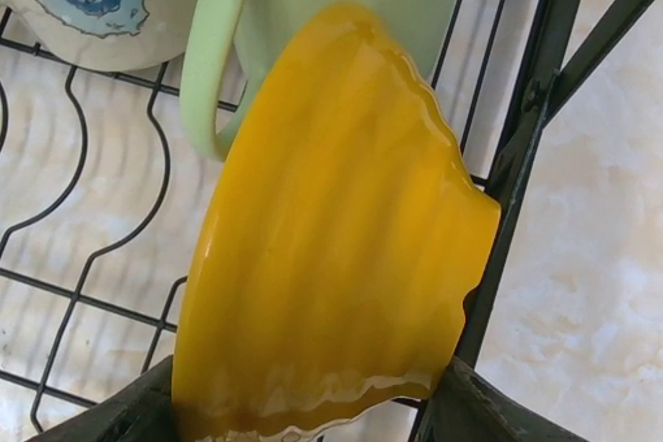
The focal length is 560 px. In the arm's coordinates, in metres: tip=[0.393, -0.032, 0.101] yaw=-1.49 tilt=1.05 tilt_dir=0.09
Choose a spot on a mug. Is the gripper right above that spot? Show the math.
Mug: pixel (111, 24)
Going straight down, the gripper lands at: (312, 372)
Error right in the image ~ -0.073 m
Error up in the image ~ 0.121 m
Image right, in the arm's axes = (cos(yaw), sin(yaw)) = (cos(-1.49), sin(-1.49)) = (0.081, -0.997)
Image up, in the arm's axes = (-sin(yaw), cos(yaw)) = (0.997, 0.081)
Move = error right * image right + error up * image up = -0.073 * (0.081, -0.997) + 0.121 * (0.997, 0.081) = (0.115, 0.083) m
Goal = tip + move = (0.393, -0.032) + (0.115, 0.083) = (0.508, 0.051) m
Length of the move = sqrt(0.115**2 + 0.083**2) = 0.142 m
Lined up (within 0.02 m)? 0.142 >= 0.02, so no
